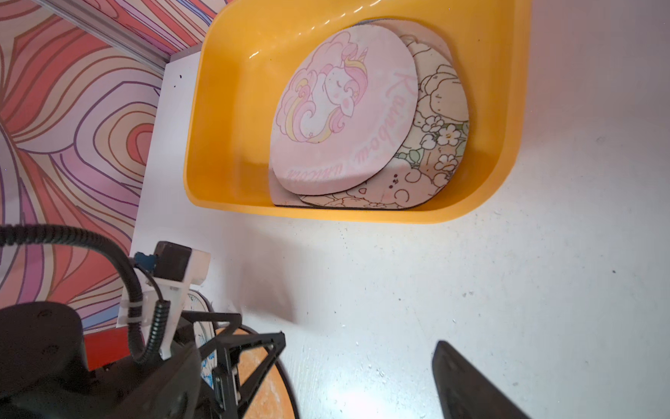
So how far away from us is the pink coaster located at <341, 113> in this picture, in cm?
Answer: 26.9 cm.
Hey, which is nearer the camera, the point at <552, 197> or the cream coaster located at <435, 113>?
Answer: The point at <552, 197>.
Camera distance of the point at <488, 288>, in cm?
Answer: 21.0 cm.
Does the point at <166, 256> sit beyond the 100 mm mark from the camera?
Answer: Yes.
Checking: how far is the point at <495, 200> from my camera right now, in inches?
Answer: 8.5 in.
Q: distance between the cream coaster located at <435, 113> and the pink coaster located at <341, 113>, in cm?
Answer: 9.2 cm.
